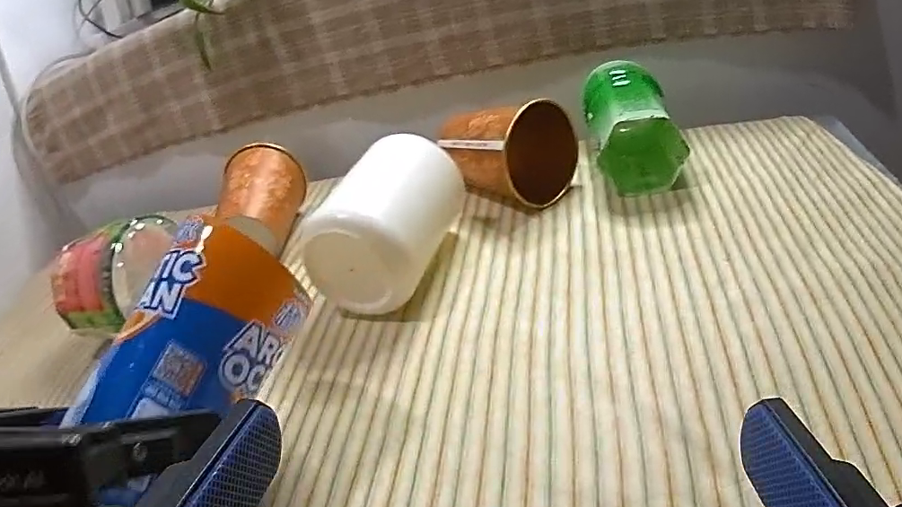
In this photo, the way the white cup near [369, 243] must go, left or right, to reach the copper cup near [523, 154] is right.
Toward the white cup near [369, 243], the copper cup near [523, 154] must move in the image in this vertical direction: down.
